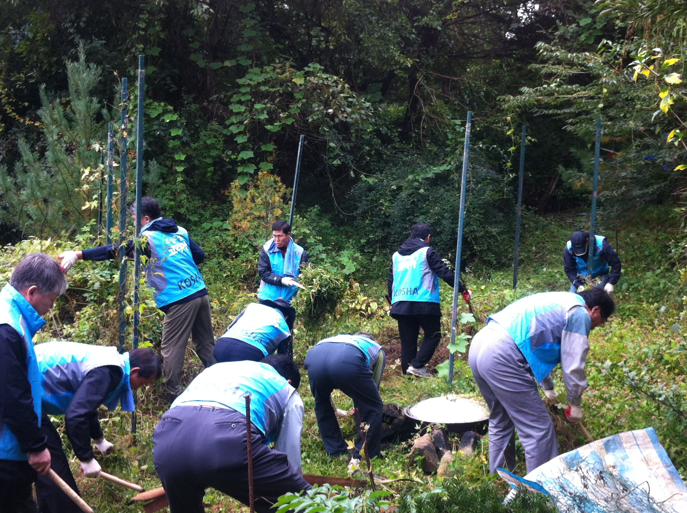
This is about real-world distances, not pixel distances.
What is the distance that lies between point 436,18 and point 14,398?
11.4m

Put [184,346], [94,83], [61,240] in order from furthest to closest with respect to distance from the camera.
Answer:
[94,83] > [61,240] > [184,346]

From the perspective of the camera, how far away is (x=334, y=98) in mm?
11217

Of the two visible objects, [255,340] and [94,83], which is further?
[94,83]

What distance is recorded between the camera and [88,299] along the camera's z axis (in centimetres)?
561

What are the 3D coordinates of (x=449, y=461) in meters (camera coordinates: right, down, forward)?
(0.73, 1.40, 4.34)

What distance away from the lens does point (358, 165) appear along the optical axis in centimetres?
1242

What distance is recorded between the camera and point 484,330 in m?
4.11

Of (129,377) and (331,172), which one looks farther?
(331,172)

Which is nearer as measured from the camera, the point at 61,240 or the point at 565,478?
the point at 565,478

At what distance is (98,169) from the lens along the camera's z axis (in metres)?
5.48

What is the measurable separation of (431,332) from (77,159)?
545cm

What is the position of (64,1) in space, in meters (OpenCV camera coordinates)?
(-4.70, -4.28, 11.24)

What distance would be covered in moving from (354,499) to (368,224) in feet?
31.1

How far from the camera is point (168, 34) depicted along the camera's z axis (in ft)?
39.3

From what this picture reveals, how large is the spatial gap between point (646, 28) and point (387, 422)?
6471 mm

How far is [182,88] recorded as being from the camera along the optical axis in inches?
484

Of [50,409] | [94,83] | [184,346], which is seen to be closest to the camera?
[50,409]

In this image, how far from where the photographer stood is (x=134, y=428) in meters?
4.72

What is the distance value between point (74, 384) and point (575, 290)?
202 inches

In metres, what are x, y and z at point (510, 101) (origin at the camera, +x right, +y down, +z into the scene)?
(2.96, -2.75, 11.51)

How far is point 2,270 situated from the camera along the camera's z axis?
664 centimetres

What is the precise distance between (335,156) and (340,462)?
8.13 metres
